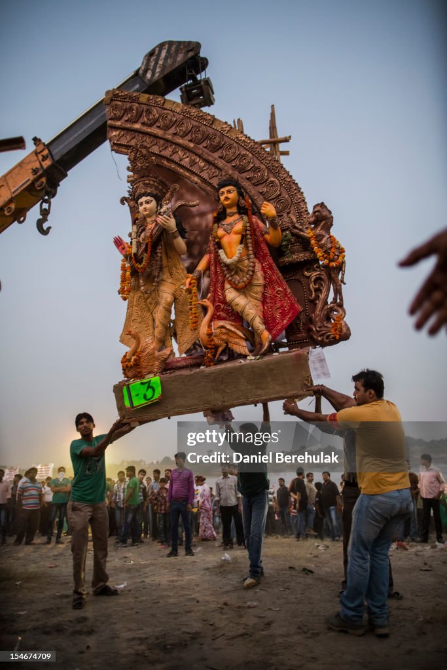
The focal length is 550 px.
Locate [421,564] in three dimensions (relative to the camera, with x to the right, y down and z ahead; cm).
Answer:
(224, 259, 619)

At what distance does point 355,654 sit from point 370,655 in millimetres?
95

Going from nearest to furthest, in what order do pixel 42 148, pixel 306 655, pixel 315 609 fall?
pixel 306 655, pixel 315 609, pixel 42 148

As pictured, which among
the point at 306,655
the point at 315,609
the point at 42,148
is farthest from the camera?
the point at 42,148

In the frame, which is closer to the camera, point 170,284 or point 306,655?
point 306,655

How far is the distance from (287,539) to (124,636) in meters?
5.65

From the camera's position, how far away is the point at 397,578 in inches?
218

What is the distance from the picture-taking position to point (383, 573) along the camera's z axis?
12.8ft

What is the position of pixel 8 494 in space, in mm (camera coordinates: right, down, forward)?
(-3810, 2829, 9727)

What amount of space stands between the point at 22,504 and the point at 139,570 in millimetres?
3890

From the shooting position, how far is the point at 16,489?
10.9m

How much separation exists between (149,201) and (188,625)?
3998 millimetres

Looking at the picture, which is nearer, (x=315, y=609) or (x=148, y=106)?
(x=315, y=609)

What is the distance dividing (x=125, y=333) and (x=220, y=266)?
1.22m

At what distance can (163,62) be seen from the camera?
6.94 metres

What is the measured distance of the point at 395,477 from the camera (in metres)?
3.82

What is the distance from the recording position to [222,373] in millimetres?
4918

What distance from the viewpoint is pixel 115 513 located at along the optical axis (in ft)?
34.6

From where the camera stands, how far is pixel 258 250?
5.44m

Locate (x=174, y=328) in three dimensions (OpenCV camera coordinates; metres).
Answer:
(-0.52, -0.07, 5.85)

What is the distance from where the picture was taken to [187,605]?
490 centimetres

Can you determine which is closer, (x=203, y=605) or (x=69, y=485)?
(x=203, y=605)

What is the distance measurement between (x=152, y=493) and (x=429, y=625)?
6398 millimetres
